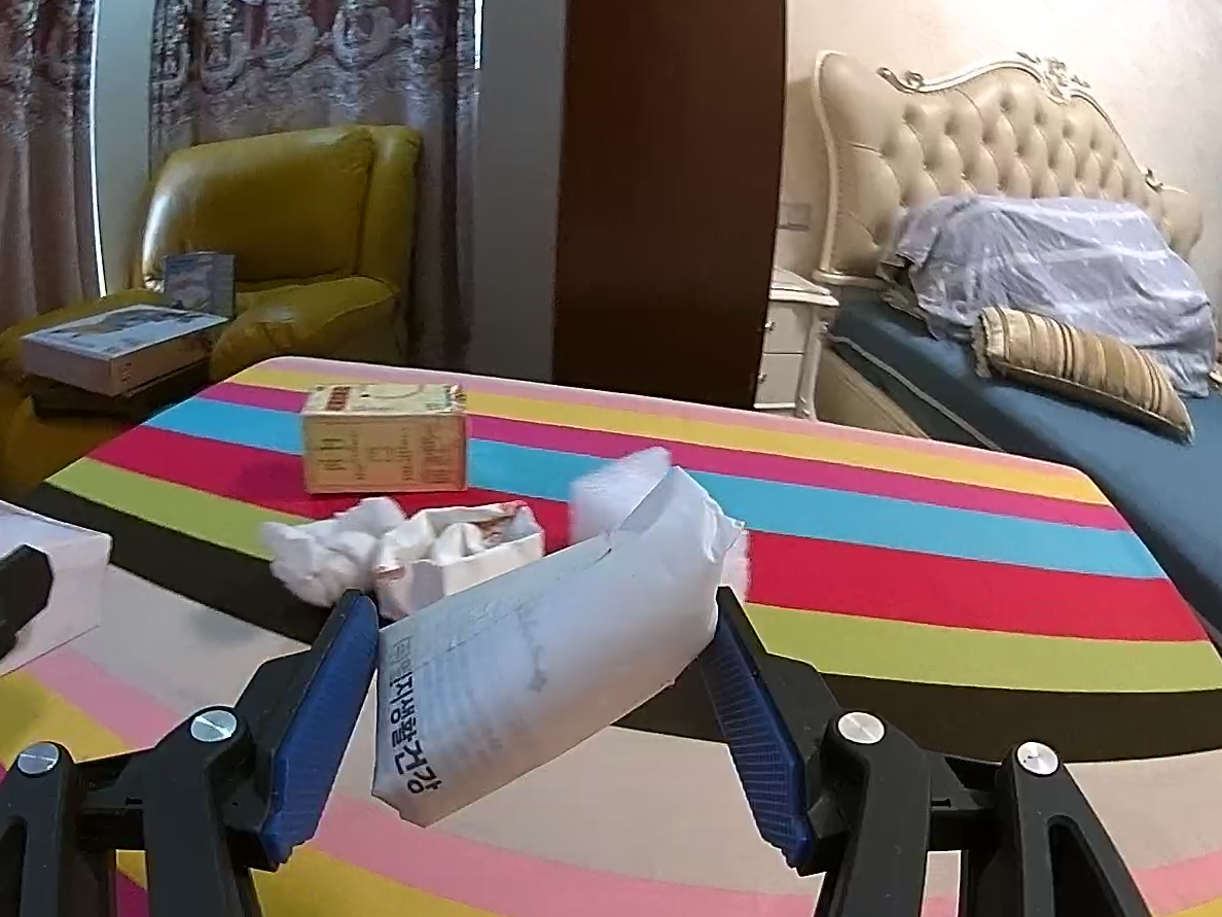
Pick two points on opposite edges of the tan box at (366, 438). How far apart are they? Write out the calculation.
Physical size ≈ 9.4 cm
Edges: (303, 438), (466, 438)
Apparent size = 466 - 303 = 163 px
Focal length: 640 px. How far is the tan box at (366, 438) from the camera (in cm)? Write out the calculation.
Depth = focal length * physical size / apparent size = 640 * 9.4 / 163 = 36.9 cm
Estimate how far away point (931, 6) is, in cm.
140.3
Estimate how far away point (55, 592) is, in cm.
12.6
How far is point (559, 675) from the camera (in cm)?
9.1
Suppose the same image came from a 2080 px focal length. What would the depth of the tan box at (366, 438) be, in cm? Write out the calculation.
Depth = focal length * physical size / apparent size = 2080 * 9.4 / 163 = 120.0 cm
